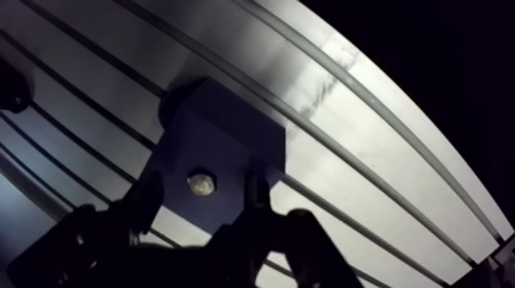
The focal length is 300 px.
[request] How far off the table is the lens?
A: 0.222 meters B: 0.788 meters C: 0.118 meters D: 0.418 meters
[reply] A
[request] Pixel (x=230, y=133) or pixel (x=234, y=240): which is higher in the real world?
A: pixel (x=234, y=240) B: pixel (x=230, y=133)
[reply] A
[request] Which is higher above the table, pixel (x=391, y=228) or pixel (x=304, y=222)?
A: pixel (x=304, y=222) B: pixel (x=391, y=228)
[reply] A
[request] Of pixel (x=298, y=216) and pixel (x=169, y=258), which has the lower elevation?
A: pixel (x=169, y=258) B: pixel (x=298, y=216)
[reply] B
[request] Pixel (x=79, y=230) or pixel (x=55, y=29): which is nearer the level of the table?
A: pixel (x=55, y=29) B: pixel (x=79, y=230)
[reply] A
